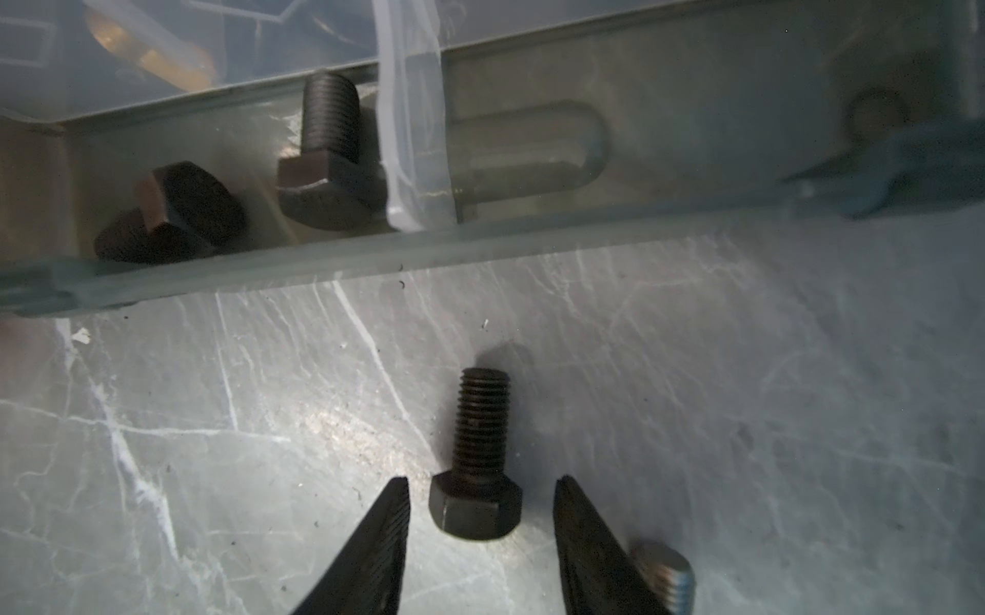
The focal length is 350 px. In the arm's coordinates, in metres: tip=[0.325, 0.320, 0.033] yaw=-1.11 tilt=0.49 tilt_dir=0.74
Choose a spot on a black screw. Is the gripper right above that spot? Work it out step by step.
Black screw: pixel (477, 498)
Spot straight below the gripper: (477, 495)
Offset right in the image: about 0.001 m
Offset up in the image: about 0.002 m
Image right, in the arm's axes = (cos(yaw), sin(yaw)) = (cos(-1.11), sin(-1.11)) = (0.445, -0.896)
Image up, in the arm's axes = (-sin(yaw), cos(yaw)) = (0.896, 0.445)
Move = offset right * image right + offset up * image up = 0.001 * (0.445, -0.896) + 0.002 * (0.896, 0.445) = (0.002, 0.000) m
Goal = tip + move = (0.325, 0.320) + (0.002, 0.000) = (0.327, 0.320) m
Length of the move = sqrt(0.002^2 + 0.000^2) = 0.002 m
Lined up (within 0.02 m)? 0.002 < 0.02, so yes
